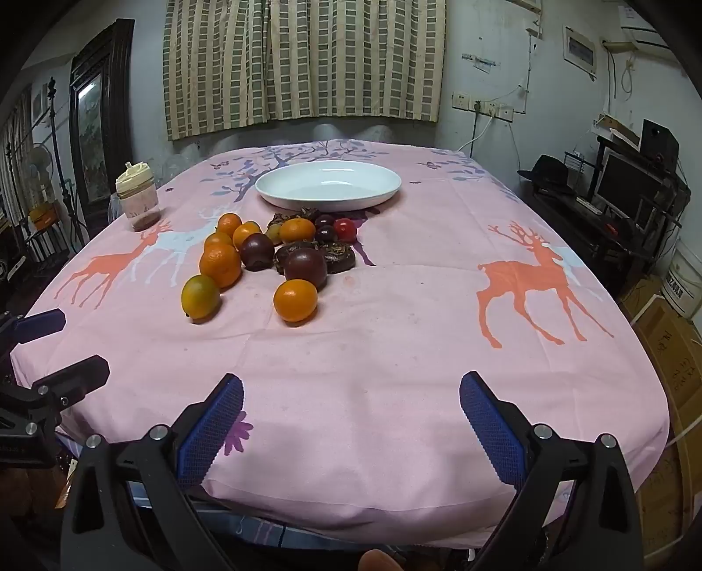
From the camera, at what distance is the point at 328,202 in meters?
0.350

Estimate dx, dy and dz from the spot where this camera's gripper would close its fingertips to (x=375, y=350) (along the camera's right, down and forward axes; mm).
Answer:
(16, 2, 72)

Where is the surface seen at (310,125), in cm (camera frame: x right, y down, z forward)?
(-20.7, -85.7, 112.4)

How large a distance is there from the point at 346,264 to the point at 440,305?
4.04 inches

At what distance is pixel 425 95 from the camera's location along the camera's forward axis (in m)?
0.912

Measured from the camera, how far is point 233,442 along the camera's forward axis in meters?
0.131

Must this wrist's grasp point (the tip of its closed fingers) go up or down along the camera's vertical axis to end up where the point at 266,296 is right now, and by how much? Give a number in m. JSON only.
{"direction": "up", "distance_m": 0.039}

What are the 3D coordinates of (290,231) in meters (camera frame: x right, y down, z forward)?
(-0.073, -0.078, 0.301)

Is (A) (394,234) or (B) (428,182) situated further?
(B) (428,182)

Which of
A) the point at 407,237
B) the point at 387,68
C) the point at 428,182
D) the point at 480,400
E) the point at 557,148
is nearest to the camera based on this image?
the point at 480,400

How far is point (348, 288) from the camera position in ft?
0.842

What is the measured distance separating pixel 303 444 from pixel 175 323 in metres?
0.178

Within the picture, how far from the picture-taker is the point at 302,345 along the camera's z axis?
0.197 m

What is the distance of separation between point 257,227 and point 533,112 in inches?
60.36

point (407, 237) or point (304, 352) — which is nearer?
point (304, 352)

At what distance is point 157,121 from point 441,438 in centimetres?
189.9

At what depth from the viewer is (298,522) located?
11.4 centimetres

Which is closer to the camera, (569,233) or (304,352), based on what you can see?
(304,352)

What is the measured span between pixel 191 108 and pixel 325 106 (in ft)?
2.307

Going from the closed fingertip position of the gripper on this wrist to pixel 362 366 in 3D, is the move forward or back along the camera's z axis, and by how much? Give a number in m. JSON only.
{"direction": "forward", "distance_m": 0.055}

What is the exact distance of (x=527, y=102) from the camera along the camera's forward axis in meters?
0.901

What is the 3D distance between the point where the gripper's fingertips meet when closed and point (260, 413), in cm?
6.8

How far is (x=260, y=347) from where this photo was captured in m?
0.192

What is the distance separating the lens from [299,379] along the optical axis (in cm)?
16.9

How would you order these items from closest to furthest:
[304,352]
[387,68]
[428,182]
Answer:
[304,352], [428,182], [387,68]

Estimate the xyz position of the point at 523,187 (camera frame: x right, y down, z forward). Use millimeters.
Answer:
(954, -624, 1201)

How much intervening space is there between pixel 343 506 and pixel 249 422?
73mm
